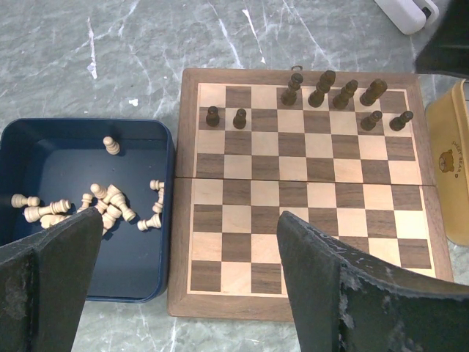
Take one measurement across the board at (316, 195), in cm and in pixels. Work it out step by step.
Actual span ≈ 28.5 cm
Endpoints: (174, 193), (437, 198)
Span in pixels = √((437 - 174)² + (198 - 193)²) = 263 px
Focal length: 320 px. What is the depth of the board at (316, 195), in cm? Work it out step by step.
Distance = focal length · actual span / span in pixels = 320 · 28.5 / 263 = 34.7 cm
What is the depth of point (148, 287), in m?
0.344
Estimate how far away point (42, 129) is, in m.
0.367
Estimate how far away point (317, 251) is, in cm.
9.7
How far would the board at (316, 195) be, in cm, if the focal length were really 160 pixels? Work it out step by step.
Distance = focal length · actual span / span in pixels = 160 · 28.5 / 263 = 17.3 cm
